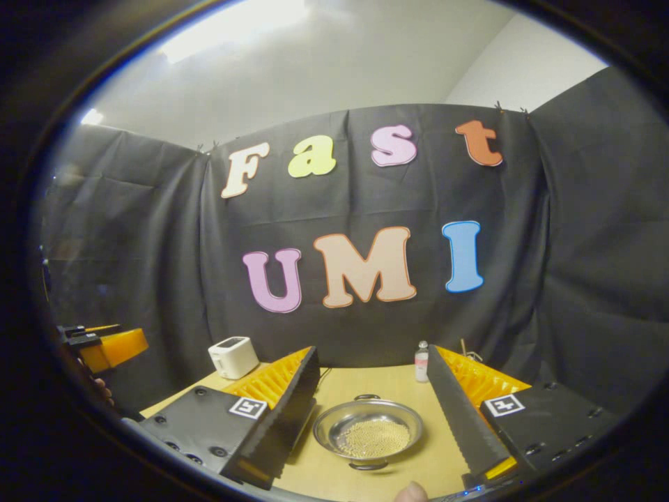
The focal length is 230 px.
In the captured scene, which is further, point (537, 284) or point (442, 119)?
point (442, 119)

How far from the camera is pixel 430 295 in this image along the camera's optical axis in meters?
0.822

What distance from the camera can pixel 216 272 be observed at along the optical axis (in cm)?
88.9

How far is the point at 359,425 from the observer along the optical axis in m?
0.450

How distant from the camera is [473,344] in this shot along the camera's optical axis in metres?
0.759

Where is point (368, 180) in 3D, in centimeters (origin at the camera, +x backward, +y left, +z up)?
(-89.8, -13.8, 33.8)

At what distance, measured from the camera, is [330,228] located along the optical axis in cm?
92.2

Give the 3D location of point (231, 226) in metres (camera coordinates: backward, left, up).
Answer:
(-0.910, 0.457, 0.119)

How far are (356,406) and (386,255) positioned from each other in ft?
2.070

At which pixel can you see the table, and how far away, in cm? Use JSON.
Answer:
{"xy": [380, 381], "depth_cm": 73.0}

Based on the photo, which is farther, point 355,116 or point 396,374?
point 355,116

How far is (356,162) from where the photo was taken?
91.4 cm

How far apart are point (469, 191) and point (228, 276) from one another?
3.645 ft

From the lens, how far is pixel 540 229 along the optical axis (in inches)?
26.95

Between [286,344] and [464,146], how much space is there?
1.320 metres

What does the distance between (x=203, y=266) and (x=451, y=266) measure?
1072 millimetres

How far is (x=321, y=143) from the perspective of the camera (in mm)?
958
